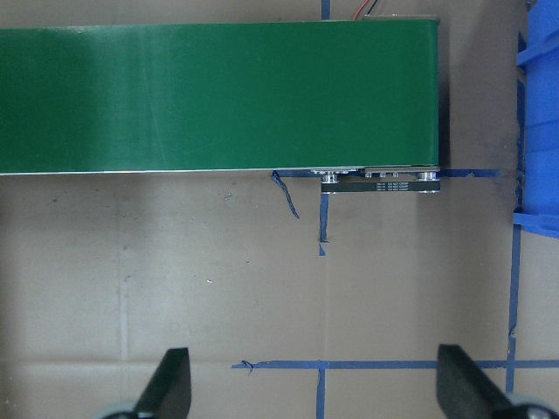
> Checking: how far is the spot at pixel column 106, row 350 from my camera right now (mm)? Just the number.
507
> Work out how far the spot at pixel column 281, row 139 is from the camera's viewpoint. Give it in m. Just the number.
0.423
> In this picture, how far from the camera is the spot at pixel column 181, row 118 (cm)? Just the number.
42.3
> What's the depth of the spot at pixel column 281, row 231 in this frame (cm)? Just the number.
49.9
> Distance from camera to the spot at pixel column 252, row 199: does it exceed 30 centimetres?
yes
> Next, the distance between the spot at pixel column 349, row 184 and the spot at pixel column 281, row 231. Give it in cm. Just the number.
10.8
